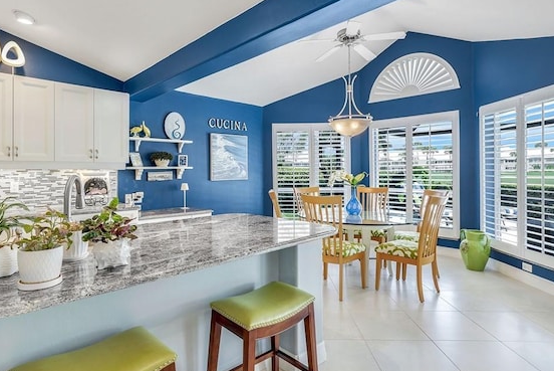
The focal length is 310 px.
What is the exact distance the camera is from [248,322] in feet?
4.88

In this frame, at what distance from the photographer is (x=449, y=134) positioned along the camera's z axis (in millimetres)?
4802

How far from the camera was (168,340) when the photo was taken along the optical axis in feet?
5.39

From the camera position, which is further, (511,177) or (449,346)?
(511,177)

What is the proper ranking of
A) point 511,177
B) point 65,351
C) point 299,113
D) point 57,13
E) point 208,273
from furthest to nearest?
1. point 299,113
2. point 511,177
3. point 57,13
4. point 208,273
5. point 65,351

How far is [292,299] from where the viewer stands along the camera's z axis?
1700 mm

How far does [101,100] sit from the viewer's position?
3653 millimetres

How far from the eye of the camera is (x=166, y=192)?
4.51 m

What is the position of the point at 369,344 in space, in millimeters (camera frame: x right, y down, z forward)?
(714, 1222, 2456)

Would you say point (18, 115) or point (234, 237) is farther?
point (18, 115)

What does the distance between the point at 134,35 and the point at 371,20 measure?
3081 millimetres

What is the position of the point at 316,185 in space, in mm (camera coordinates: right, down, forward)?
(736, -6, 5814)

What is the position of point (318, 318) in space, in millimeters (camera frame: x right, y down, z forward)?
(289, 925, 2207)

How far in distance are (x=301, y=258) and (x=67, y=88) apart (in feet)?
10.7

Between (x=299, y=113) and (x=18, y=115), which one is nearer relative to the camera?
(x=18, y=115)

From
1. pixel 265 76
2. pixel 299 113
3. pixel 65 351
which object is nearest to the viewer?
pixel 65 351

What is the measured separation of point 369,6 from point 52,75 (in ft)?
11.5

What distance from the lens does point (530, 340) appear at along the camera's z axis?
2.51 metres

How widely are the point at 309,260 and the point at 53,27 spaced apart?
10.7 ft

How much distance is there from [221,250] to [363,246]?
2462 millimetres

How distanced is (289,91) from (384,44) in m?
1.77

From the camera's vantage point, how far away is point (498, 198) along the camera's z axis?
407 cm

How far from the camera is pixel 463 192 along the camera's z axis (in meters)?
4.70
